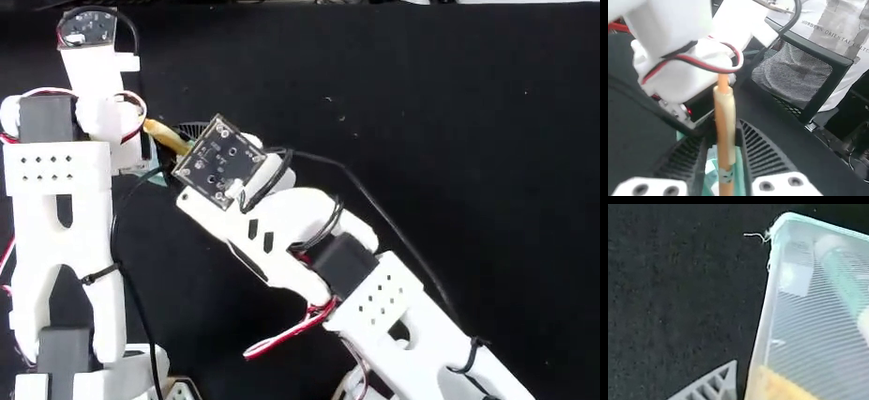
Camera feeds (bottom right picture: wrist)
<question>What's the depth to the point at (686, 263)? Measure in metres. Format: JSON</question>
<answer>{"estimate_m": 0.268}</answer>
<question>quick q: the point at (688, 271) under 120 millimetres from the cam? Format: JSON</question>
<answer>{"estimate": false}</answer>
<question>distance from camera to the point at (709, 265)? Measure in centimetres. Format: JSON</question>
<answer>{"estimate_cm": 26.8}</answer>
